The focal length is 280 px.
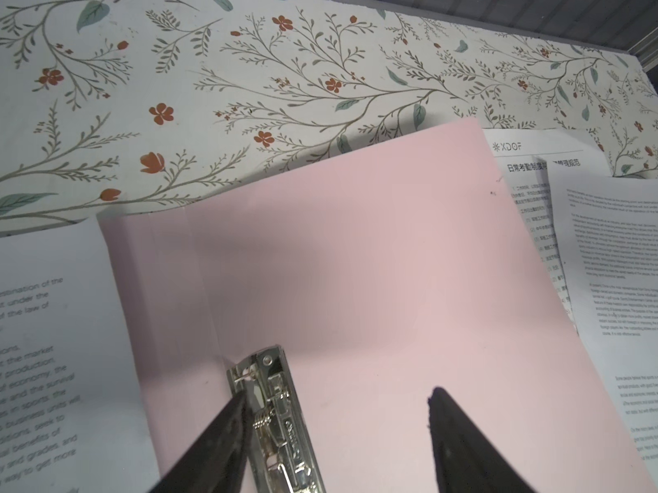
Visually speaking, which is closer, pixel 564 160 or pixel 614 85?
pixel 564 160

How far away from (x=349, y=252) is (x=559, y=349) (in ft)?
0.531

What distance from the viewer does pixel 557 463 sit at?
173 mm

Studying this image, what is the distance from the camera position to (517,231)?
20.5cm

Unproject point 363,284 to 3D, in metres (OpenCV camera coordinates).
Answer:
(0.025, 0.024, 0.192)

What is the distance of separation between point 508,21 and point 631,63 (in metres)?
0.238

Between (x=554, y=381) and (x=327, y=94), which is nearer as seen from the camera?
(x=554, y=381)

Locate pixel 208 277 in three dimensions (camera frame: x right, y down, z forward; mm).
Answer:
(-78, 19, 183)

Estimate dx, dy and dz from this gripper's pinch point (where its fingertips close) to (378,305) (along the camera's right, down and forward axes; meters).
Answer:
(0.031, -0.013, 0.095)

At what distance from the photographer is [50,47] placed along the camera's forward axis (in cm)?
20.5

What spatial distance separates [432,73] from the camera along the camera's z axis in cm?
30.3

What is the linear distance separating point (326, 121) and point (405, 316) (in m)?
0.170

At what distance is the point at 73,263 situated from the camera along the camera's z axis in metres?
0.166

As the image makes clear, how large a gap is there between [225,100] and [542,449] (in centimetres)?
32.7

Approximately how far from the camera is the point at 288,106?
24.2 centimetres

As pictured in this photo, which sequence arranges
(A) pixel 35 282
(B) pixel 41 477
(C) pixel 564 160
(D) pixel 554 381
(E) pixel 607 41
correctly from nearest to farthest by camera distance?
(B) pixel 41 477, (A) pixel 35 282, (D) pixel 554 381, (C) pixel 564 160, (E) pixel 607 41

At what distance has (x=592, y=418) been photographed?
0.592ft

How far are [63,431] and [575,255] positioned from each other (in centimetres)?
42.0

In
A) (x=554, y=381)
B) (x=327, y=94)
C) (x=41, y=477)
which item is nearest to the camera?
(x=41, y=477)

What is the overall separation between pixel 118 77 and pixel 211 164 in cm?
9.1

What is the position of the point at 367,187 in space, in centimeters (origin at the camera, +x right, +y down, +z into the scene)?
(2.9, -4.0, 20.4)

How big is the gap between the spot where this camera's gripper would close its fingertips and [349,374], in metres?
0.095

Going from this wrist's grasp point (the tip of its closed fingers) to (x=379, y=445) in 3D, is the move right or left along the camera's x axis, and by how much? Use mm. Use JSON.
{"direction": "right", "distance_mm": 30}

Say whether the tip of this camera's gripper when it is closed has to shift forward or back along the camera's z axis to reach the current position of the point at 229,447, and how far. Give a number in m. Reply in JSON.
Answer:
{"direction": "back", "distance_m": 0.018}

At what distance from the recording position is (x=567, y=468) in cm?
17.2

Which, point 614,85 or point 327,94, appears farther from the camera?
point 614,85

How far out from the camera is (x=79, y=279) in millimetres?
166
